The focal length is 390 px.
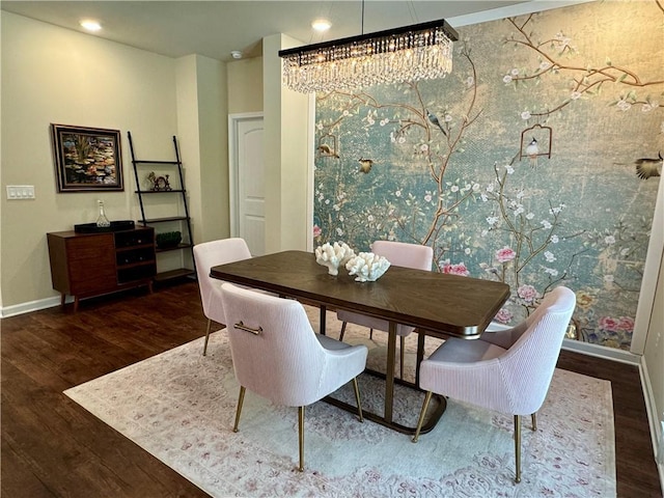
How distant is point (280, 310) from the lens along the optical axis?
1595 millimetres

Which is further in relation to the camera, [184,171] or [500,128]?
[184,171]

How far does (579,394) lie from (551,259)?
1080 mm

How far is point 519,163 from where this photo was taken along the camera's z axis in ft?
10.5

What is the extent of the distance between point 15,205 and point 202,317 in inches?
79.1

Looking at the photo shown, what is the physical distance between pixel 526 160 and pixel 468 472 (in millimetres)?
2403

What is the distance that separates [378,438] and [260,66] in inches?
164

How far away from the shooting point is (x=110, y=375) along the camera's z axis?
264 cm

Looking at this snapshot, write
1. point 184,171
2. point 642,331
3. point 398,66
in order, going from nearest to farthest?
1. point 398,66
2. point 642,331
3. point 184,171

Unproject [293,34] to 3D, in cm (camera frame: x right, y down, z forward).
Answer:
(-38, -210, 380)

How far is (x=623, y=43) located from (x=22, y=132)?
4992mm

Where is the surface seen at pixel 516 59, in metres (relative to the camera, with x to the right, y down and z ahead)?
(1.48, -1.52, 3.11)

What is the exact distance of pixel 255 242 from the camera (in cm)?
514

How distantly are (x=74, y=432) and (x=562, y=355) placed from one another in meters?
3.39

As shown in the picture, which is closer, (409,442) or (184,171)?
(409,442)

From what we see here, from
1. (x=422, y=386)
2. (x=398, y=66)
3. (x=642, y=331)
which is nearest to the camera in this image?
(x=422, y=386)

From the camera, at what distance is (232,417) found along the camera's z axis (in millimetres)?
2211

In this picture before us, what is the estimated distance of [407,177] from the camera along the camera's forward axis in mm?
3744

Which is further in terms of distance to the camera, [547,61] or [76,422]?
[547,61]

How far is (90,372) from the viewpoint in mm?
2670

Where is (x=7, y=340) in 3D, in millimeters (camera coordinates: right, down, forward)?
(-2619, 742, 3137)

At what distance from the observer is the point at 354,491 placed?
1.71 m

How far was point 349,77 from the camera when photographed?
2527 mm
